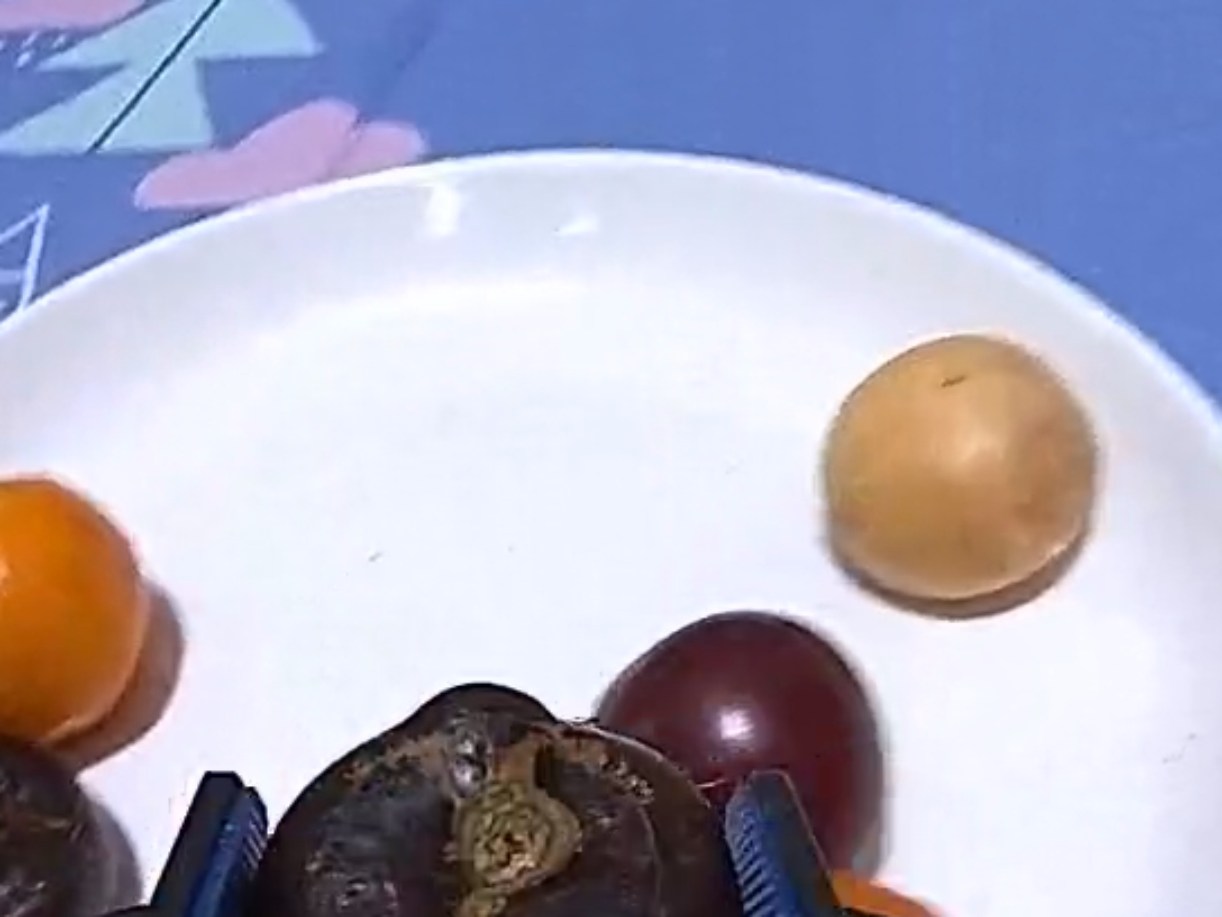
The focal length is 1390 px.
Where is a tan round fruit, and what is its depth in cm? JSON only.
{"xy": [962, 468], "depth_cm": 20.3}
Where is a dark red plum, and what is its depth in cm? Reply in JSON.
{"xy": [751, 715], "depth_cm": 16.5}
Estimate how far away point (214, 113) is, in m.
0.393
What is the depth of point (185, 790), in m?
0.215
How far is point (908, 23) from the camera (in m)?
0.369
